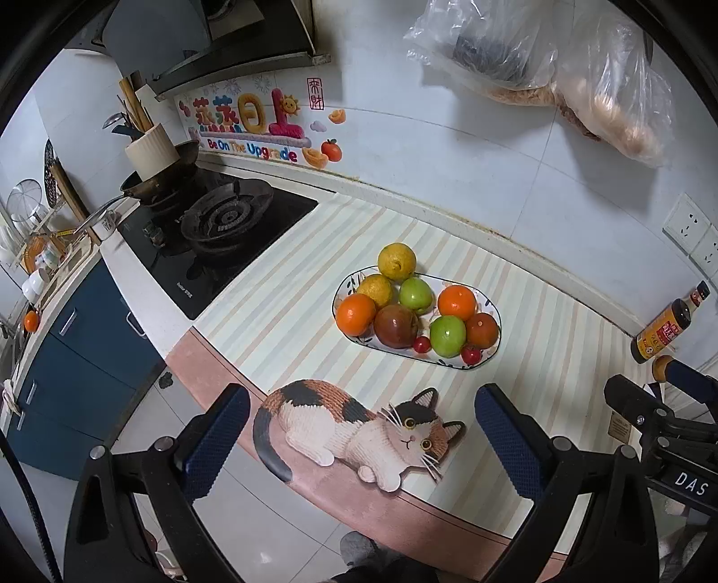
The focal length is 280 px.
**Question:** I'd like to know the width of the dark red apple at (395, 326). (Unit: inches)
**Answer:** 2.6 in

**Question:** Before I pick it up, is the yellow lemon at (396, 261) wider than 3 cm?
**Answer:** yes

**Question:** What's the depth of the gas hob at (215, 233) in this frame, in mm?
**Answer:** 573 mm

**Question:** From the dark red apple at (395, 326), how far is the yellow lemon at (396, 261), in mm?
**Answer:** 106 mm

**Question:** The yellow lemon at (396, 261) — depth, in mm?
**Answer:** 421 mm

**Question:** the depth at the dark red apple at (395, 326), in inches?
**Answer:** 14.9 in

